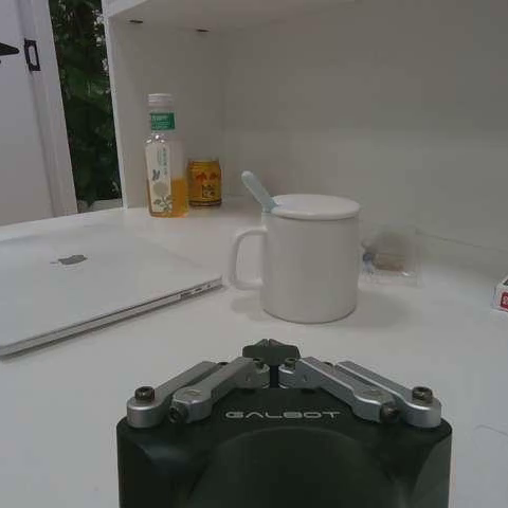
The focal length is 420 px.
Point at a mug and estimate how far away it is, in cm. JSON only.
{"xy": [308, 285], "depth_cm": 34.4}
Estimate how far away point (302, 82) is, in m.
0.711
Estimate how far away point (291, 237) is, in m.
0.335
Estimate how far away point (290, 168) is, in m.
0.778
